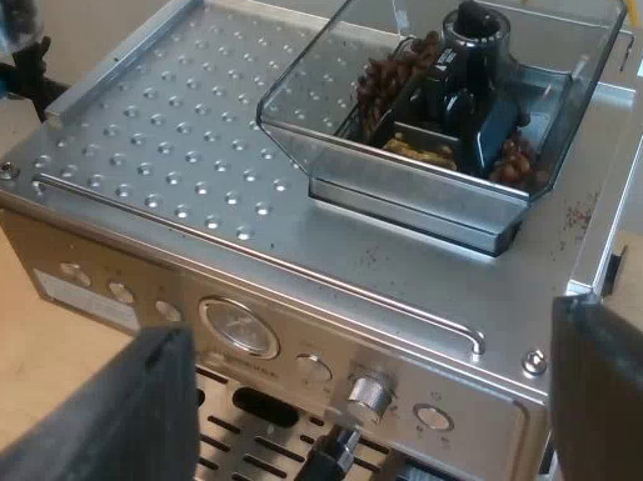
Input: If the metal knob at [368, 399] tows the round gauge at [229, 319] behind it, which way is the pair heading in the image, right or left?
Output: right
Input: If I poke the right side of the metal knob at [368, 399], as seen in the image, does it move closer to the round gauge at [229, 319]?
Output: yes
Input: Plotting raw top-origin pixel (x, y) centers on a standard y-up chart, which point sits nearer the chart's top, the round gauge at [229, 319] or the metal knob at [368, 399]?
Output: the metal knob
